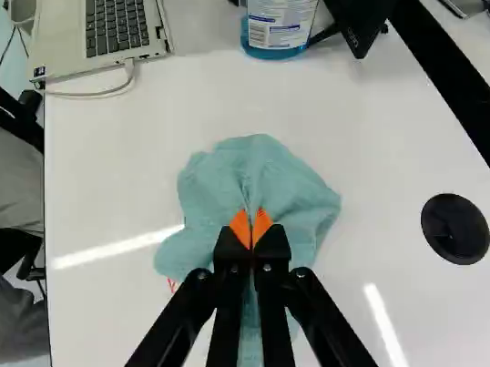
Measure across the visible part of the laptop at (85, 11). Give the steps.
Actual size ≈ 21.6 cm
Endpoints: (35, 19), (159, 0)
Size in the image = √((159 - 35)² + (19 - 0)²) = 125 px
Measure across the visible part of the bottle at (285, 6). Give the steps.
Actual size ≈ 9.5 cm
Endpoints: (245, 4), (315, 8)
Size in the image = √((315 - 245)² + (8 - 4)²) = 70 px
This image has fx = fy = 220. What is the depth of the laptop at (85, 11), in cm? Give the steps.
Distance = focal length × actual size / size in the image = 220 × 21.6 / 125 = 38.0 cm
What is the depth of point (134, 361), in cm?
8.3
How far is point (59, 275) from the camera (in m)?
0.25
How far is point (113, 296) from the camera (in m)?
0.24
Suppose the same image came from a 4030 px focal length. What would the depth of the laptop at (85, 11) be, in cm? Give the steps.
Distance = focal length × actual size / size in the image = 4030 × 21.6 / 125 = 696.4 cm
